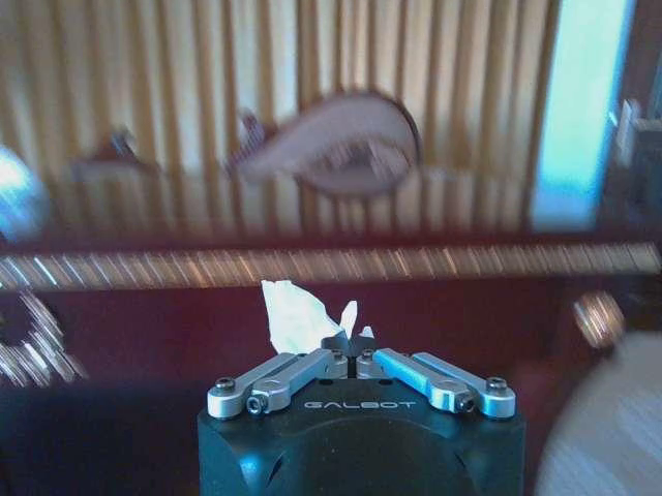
**Depth check: is the spot at pixel (x=236, y=50) in front of the spot at pixel (x=639, y=141) from the camera's point of view?**
No

**What depth would a depth sensor at the camera report for the spot at pixel (x=500, y=140)?**
Approx. 2.53m

**the camera and the spot at pixel (x=404, y=118) more than 3m apart?**
No

**is the camera less than 1m away from the spot at pixel (x=26, y=99)**
No

**Checking: how far is the spot at pixel (x=236, y=50) from the spot at pixel (x=26, y=99)?**
Approx. 1.18m

